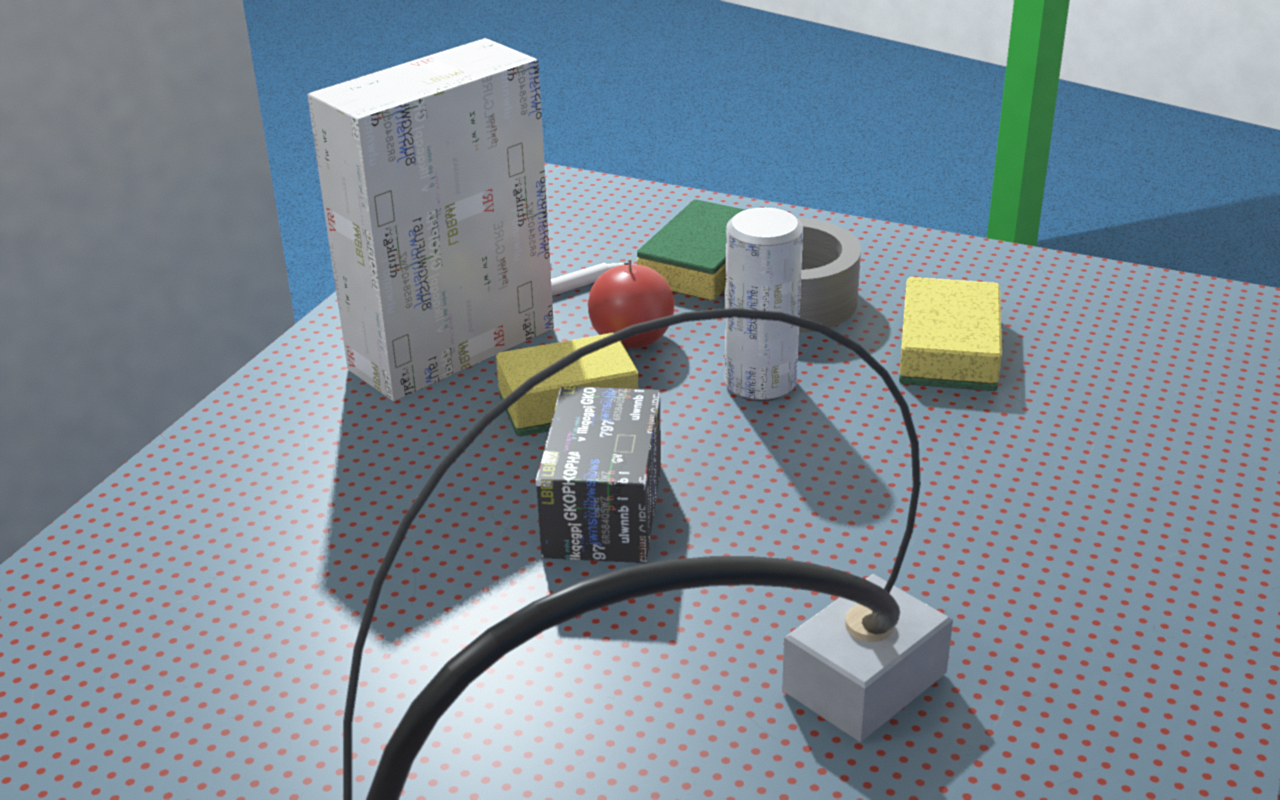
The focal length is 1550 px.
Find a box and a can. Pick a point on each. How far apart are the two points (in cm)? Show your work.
Box: pixel (435, 213), depth ≈ 109.2 cm
Can: pixel (767, 287), depth ≈ 107.1 cm
Offset across the image ≈ 23.9 cm
Depth offset = 109.2 - 107.1 = 2.1 cm
Straight-line distance = √(offset across the image² + depth offset²) = √(23.9² + 2.1²) = 24.0 cm
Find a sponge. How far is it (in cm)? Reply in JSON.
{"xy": [692, 249], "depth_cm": 126.3}
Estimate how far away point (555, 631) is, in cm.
92.2
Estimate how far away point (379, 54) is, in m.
3.70
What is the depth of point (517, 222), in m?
1.15
